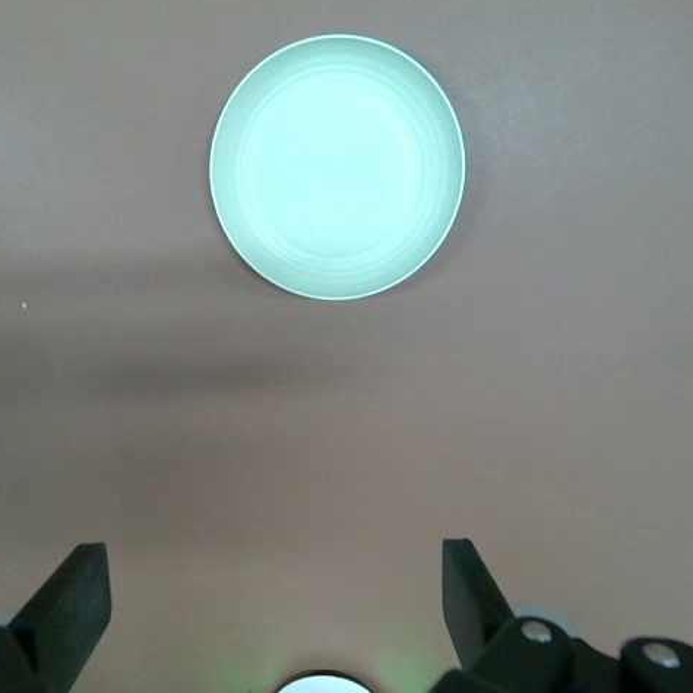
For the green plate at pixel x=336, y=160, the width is 23 cm.
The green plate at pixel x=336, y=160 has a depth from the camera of 51 cm.
